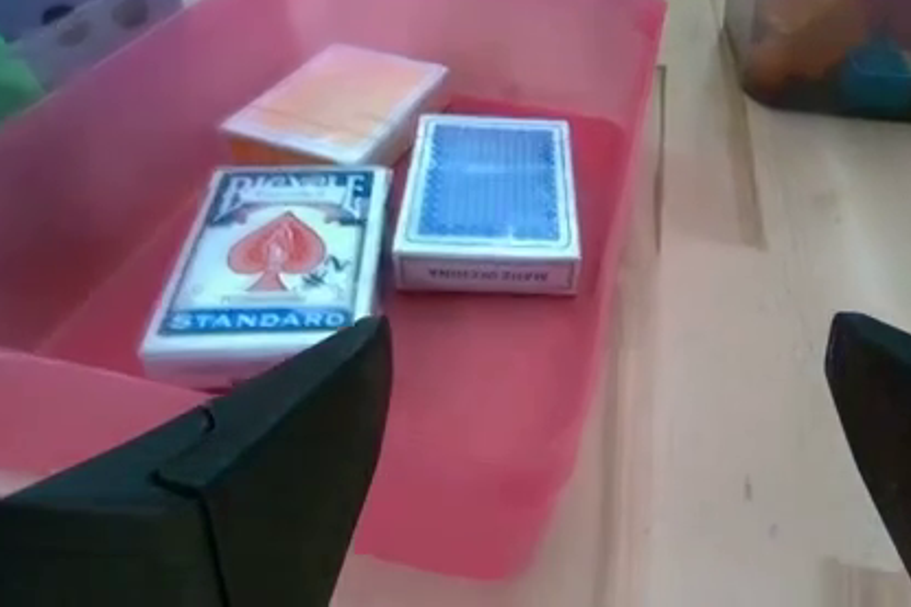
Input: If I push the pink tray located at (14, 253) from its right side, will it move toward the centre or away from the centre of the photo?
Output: away from the centre
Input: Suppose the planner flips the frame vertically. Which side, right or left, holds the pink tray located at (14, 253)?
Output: left
